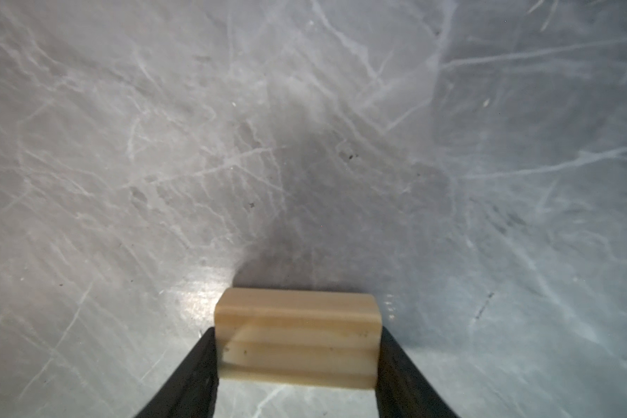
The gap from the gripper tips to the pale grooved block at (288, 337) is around 12 millimeters.
